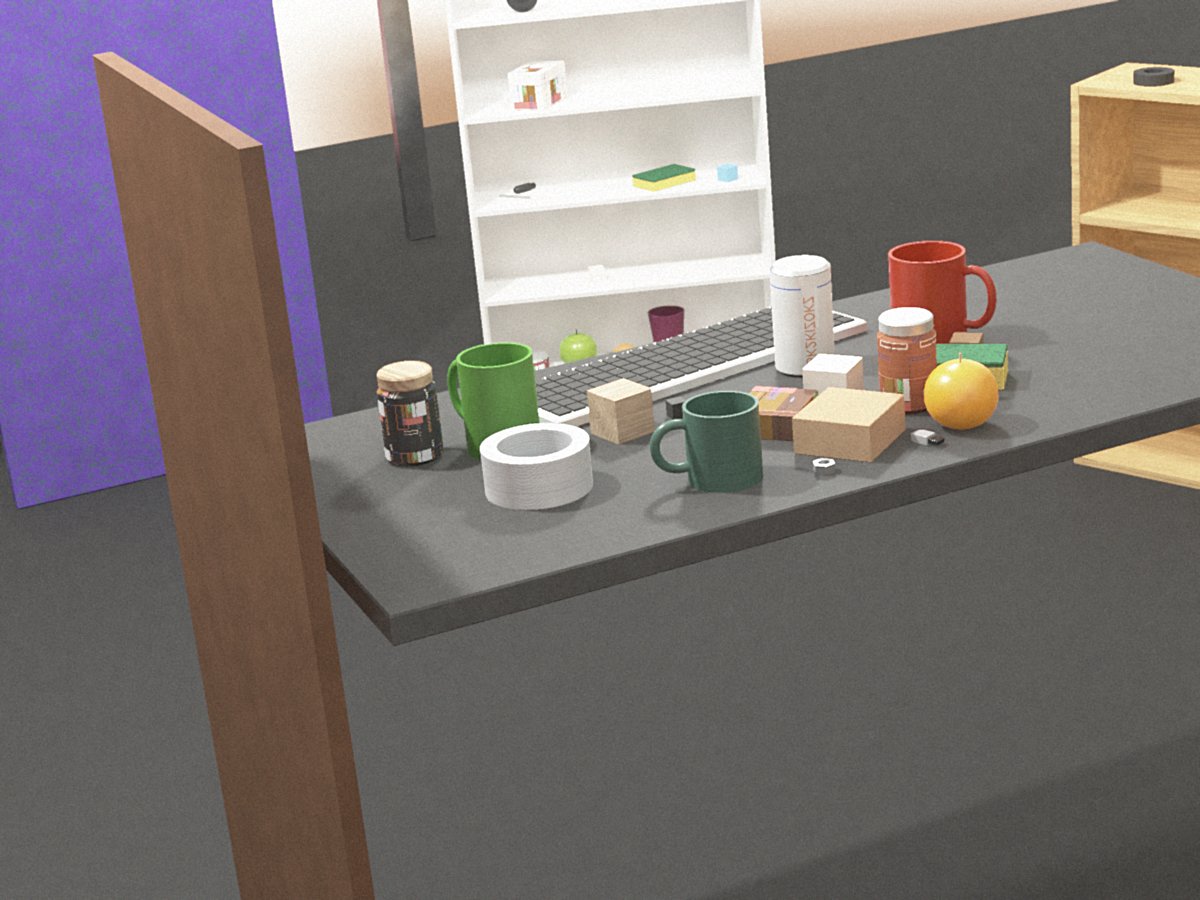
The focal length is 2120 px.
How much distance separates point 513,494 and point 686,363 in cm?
38.6

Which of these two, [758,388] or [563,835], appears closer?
[758,388]

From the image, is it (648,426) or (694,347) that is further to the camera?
(694,347)

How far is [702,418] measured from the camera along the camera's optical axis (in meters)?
2.021

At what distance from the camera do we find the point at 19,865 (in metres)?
2.783

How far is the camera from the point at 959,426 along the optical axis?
2.123 m

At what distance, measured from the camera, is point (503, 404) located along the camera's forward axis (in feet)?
7.057

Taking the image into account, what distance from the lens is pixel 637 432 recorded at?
220.0 centimetres

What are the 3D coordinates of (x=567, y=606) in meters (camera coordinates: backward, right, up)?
(-3.372, -0.052, -0.249)

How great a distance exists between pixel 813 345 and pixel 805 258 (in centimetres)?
9.8

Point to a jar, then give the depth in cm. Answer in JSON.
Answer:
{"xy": [906, 355], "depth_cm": 216.5}

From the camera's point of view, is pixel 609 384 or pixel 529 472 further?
pixel 609 384

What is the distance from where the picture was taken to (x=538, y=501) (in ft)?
6.703

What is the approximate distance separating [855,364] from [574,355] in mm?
2195

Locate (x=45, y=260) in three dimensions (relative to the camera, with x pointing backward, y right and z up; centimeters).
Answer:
(-385.8, -101.0, 34.5)

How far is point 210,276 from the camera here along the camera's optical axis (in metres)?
1.859

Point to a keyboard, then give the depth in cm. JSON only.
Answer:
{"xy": [673, 364], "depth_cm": 235.6}

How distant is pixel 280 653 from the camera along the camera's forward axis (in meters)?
1.954

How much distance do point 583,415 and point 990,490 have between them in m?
1.574
